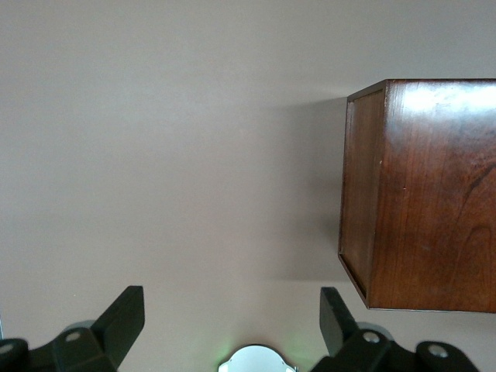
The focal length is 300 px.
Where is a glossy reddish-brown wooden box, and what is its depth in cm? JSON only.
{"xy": [417, 230], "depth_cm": 43.5}
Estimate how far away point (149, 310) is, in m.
0.723
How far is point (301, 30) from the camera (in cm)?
58.9
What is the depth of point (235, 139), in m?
0.636
